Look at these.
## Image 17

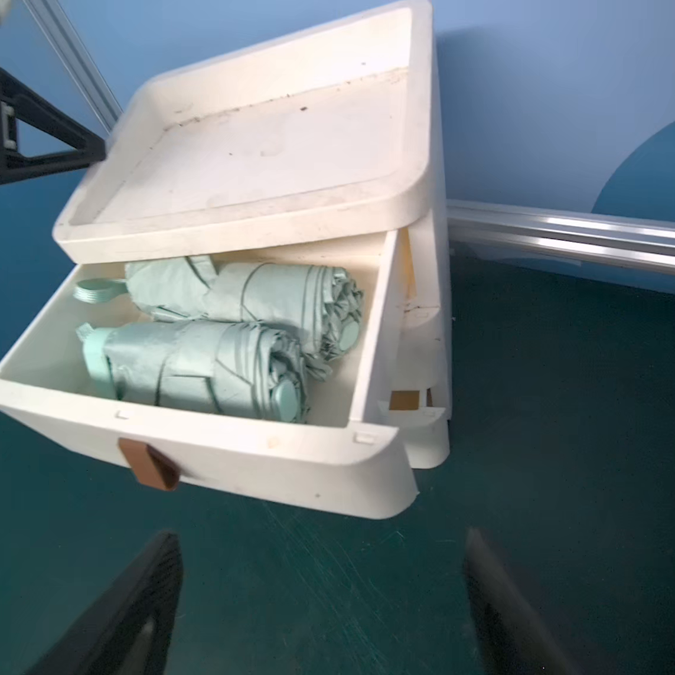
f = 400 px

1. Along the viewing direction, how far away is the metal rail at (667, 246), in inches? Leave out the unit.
13.9
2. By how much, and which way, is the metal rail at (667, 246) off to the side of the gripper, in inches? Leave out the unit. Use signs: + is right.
12.2
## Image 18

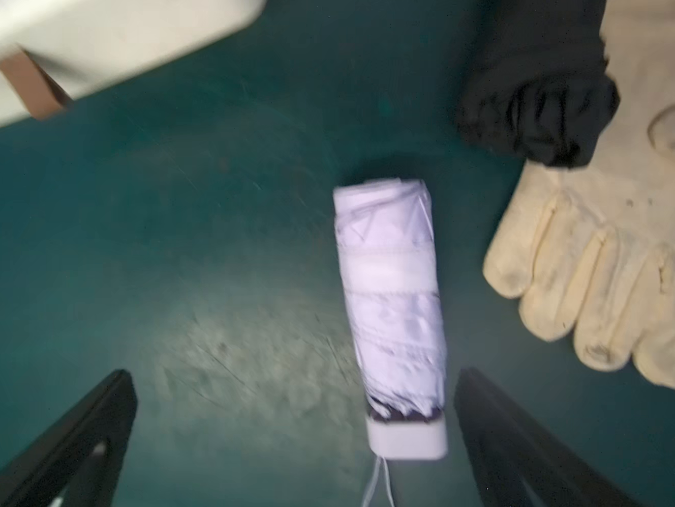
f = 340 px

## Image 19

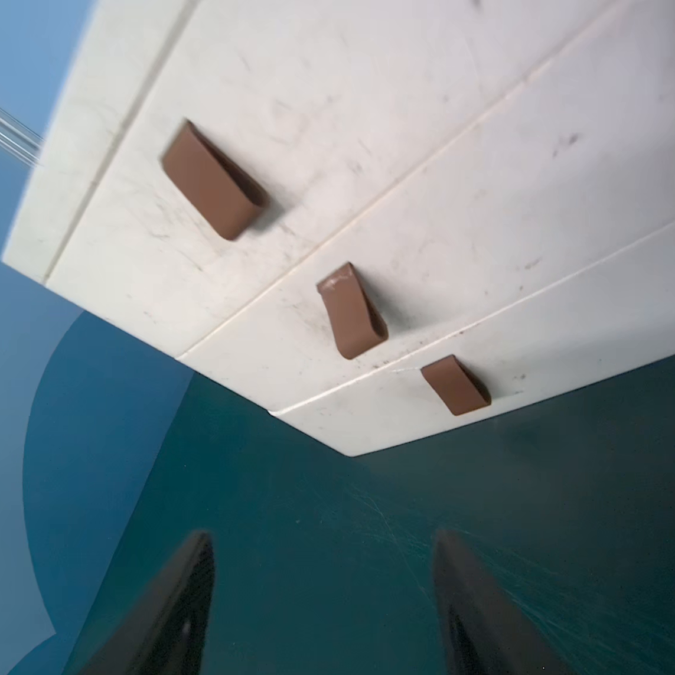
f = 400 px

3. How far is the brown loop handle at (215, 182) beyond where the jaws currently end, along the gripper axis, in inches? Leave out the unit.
2.9
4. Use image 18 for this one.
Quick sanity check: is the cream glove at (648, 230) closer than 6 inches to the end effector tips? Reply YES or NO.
NO
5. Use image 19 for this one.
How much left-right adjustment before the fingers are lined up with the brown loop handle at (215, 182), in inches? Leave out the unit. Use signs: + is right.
-1.5
